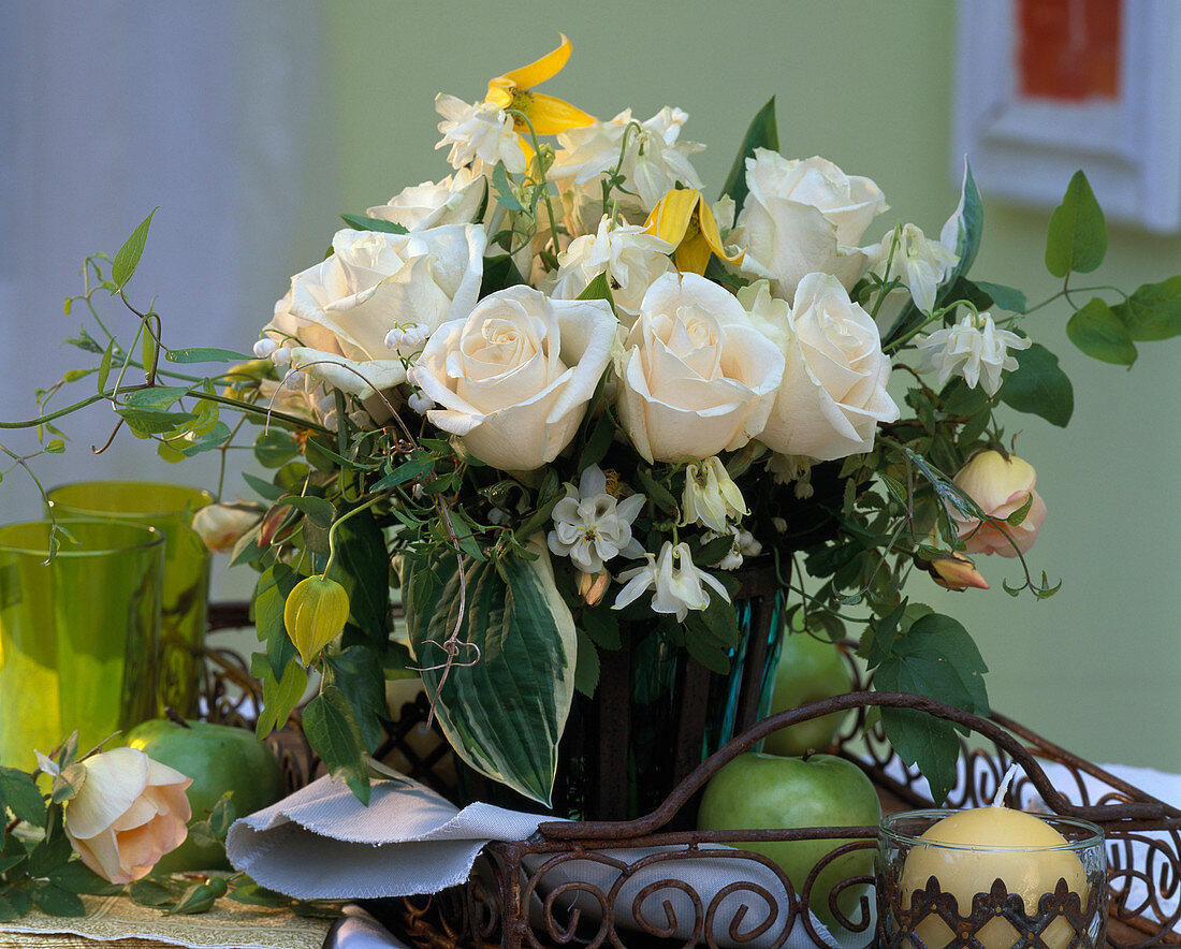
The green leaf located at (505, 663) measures 6 centimetres across.
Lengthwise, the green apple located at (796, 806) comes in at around 7 centimetres.
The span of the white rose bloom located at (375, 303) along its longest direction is 10 centimetres.
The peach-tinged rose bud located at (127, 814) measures 5 centimetres across.
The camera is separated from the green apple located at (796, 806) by 74 centimetres.
